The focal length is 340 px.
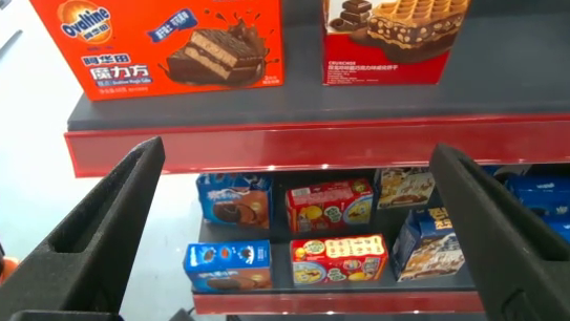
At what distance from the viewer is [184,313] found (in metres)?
0.957

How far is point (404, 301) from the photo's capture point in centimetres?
54.5

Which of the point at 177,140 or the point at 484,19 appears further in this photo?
the point at 484,19

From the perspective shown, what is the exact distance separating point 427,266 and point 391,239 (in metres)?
0.087

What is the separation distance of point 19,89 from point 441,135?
2.148 metres

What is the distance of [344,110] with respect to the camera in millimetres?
268

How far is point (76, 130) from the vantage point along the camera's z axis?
0.269m

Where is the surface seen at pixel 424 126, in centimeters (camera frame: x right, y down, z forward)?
(10.6, -2.6, 26.7)

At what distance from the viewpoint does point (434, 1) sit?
0.774 ft

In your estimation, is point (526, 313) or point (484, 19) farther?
point (484, 19)

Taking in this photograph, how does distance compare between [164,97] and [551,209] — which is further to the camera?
[551,209]

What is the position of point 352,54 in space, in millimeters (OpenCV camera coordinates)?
(51, -81, 266)

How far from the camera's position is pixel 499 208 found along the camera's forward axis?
97mm

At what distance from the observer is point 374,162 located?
280 millimetres

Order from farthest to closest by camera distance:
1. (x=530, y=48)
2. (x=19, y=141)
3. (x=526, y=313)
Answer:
(x=19, y=141)
(x=530, y=48)
(x=526, y=313)

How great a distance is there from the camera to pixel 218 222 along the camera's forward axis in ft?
2.068

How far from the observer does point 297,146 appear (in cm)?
27.2

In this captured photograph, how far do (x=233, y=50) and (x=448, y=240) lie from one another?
0.394 metres

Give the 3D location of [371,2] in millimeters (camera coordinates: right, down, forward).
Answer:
(57, -106, 235)

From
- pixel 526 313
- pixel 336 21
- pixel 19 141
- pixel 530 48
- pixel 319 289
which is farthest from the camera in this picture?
pixel 19 141

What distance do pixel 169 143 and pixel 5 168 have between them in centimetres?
161.7

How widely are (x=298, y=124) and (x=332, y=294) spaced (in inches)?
14.21

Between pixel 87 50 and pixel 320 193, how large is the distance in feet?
1.360
